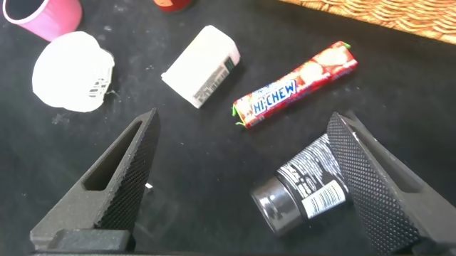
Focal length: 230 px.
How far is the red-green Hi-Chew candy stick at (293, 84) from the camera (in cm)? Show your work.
Actual size ≈ 12.5 cm
Endpoints: (239, 114), (350, 53)
Size in the image = √((350 − 239)² + (114 − 53)²) = 127 px
Depth = focal length × actual size ÷ size in the image = 230 × 12.5 ÷ 127 = 22.6 cm
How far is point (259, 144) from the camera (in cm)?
24.7
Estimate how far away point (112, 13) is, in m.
0.342
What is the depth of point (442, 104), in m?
0.210
